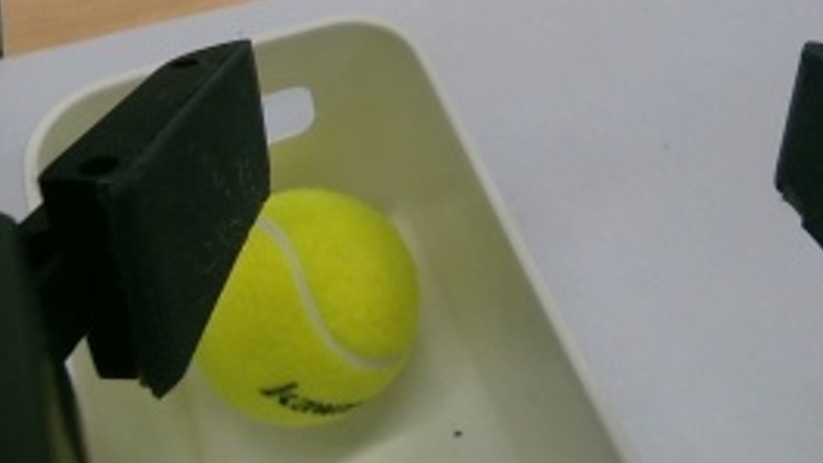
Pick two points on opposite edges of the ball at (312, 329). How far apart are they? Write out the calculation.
True size ≈ 6.6 cm
Edge pixels: (266, 421), (372, 210)
Apparent size = √((372 − 266)² + (421 − 210)²) = 236 px
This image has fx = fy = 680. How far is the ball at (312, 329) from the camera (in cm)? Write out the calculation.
Distance = focal length × true size ÷ apparent size = 680 × 6.6 ÷ 236 = 19.0 cm
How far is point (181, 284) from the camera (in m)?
0.08
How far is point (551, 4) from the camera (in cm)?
33.1
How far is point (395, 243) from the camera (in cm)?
20.0
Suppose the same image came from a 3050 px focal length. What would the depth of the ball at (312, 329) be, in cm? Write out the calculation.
Distance = focal length × true size ÷ apparent size = 3050 × 6.6 ÷ 236 = 85.3 cm
